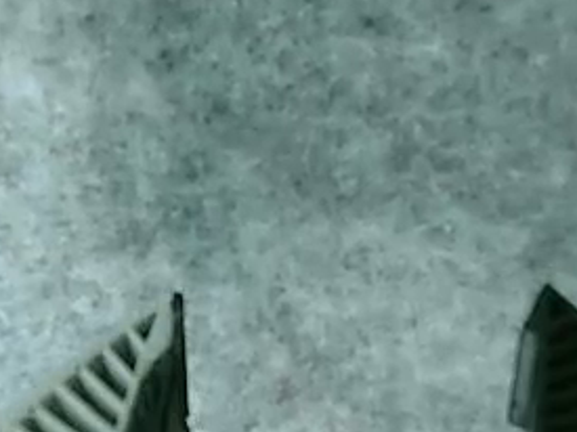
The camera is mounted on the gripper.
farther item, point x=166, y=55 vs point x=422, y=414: point x=422, y=414
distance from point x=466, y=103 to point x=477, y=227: 17 mm
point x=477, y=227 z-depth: 127 mm
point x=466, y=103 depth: 120 mm
